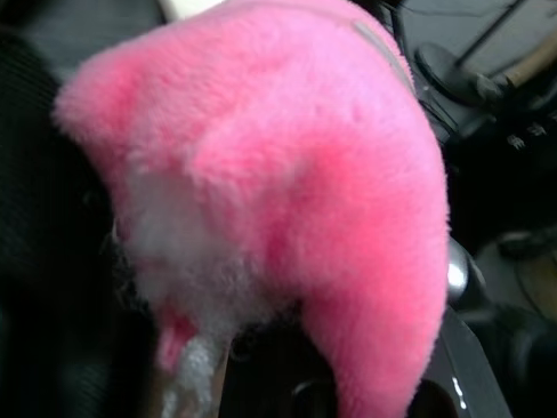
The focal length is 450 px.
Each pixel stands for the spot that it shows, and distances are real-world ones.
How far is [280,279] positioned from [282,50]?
1.17 inches

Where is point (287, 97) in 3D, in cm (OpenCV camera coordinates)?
(0.1, -1.4, 5.5)

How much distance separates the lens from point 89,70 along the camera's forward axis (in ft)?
0.199

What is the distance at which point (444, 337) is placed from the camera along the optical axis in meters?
0.063

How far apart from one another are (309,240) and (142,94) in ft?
0.093

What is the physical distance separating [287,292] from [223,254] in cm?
1.0

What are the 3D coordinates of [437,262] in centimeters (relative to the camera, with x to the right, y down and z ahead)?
(2.1, 0.7, 5.9)

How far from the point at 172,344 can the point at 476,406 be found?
0.144 feet

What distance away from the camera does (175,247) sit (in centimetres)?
6.6

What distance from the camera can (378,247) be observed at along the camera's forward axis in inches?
2.15

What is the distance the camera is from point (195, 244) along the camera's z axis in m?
0.064

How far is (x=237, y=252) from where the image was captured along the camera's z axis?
6.2 cm

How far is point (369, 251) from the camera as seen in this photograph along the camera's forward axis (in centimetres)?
5.5

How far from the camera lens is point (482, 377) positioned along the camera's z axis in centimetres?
6.1

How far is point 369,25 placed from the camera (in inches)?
2.62

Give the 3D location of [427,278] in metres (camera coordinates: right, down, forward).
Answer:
(0.019, 0.009, 0.058)

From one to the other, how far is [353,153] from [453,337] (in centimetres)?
3.1

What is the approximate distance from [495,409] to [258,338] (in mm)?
34
